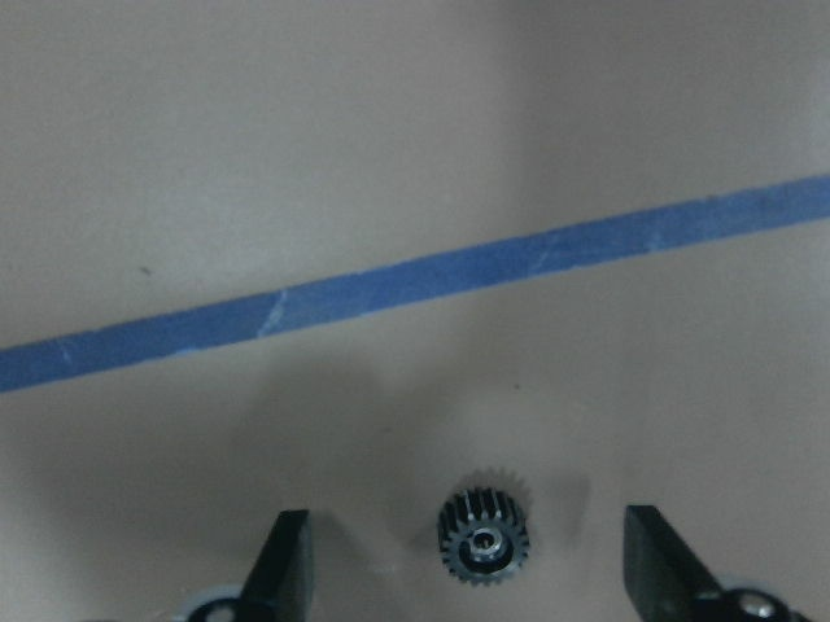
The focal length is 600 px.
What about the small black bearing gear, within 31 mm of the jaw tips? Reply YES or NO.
YES
